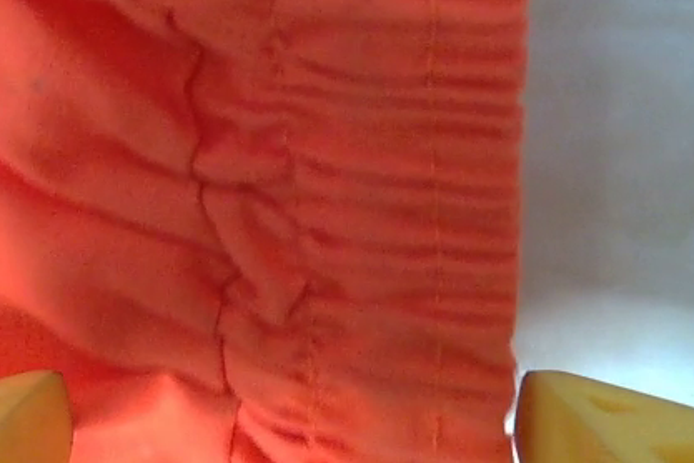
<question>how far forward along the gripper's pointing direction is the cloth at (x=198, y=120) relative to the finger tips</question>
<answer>0.8 inches</answer>
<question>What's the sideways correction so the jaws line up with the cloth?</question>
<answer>left: 0.5 inches</answer>
